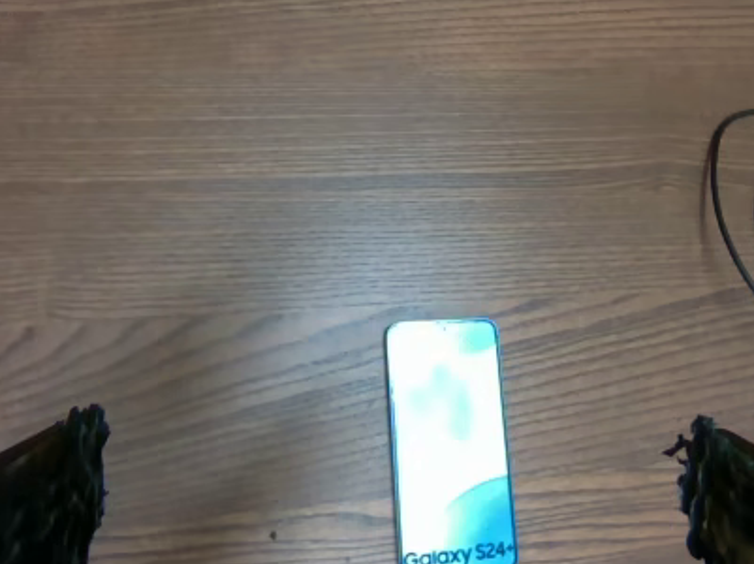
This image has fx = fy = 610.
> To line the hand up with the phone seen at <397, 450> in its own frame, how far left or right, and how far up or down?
0.1 in left and 8.4 in down
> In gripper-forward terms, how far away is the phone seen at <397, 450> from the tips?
8.4 in
